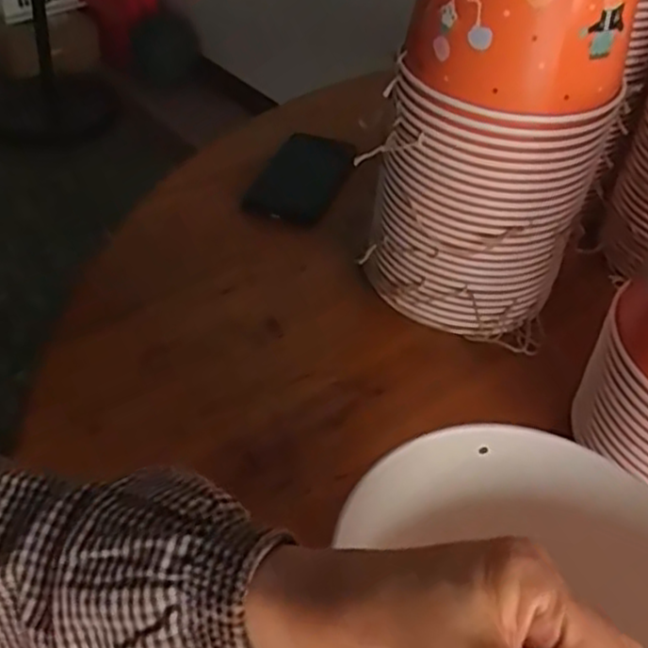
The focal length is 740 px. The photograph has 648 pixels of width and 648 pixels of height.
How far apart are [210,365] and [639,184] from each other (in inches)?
16.00

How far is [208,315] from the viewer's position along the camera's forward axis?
598 millimetres

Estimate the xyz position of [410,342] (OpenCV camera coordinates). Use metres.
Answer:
(0.070, 0.014, 0.600)

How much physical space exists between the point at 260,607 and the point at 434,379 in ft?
1.139

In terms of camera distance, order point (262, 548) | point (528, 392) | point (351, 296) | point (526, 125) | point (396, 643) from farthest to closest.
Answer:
point (351, 296) → point (528, 392) → point (526, 125) → point (262, 548) → point (396, 643)

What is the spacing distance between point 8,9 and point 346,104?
7.090 feet

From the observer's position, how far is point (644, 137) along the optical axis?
63.9cm

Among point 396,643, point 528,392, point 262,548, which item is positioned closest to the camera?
point 396,643

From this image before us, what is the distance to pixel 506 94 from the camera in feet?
1.553

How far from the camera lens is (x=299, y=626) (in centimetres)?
23.9

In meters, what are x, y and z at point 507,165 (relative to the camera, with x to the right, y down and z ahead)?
(0.129, -0.112, 0.511)

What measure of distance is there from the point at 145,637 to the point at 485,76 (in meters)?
0.378

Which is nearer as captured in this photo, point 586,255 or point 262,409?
point 262,409

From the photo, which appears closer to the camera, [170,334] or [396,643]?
[396,643]

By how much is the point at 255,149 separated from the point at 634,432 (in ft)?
1.615

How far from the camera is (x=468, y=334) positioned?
1.979 feet

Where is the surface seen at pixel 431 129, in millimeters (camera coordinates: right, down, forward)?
(78, -140, 520)

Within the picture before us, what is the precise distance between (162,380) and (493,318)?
0.264 meters

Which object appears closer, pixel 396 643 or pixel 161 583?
pixel 396 643

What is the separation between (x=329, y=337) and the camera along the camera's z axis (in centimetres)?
59.8

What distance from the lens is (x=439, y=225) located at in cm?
55.6

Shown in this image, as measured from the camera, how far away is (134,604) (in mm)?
257

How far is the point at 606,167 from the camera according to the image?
0.665 meters
